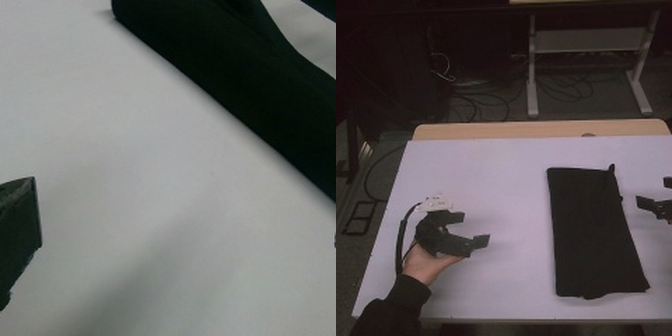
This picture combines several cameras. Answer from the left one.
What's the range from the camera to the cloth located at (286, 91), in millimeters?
256 mm
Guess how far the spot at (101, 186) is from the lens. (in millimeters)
189 mm
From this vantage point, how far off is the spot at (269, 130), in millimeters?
258 mm
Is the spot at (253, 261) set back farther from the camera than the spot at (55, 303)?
yep
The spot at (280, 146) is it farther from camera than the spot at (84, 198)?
yep
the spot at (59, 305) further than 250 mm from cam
nope
